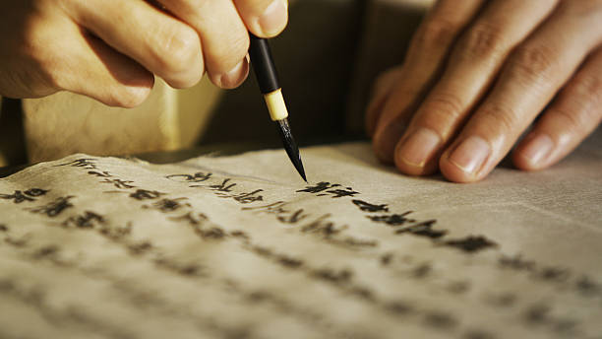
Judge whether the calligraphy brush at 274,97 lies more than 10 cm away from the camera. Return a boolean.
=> True
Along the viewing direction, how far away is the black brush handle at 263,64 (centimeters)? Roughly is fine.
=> About 19 cm from the camera.
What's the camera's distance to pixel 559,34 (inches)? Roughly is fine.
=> It's roughly 9 in from the lens.
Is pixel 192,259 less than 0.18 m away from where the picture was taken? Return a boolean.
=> True
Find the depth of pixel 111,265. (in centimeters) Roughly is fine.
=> Its depth is about 13 cm.
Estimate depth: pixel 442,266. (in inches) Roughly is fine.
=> The depth is 5 in.
